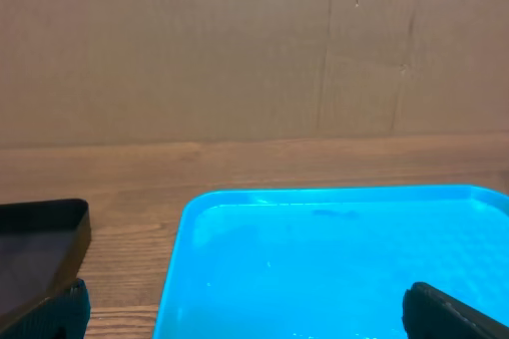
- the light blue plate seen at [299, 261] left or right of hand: right
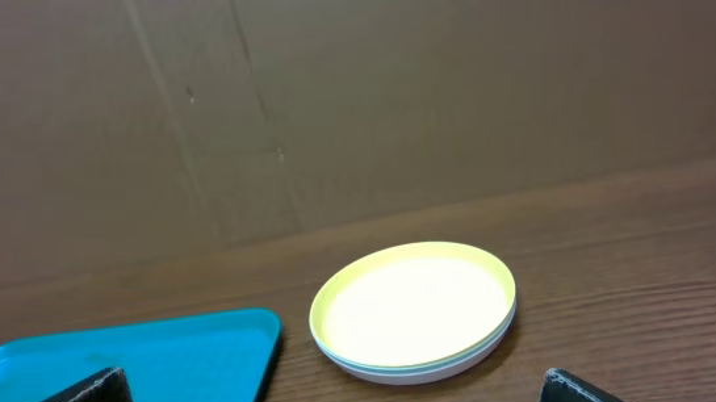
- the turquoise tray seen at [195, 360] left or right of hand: left
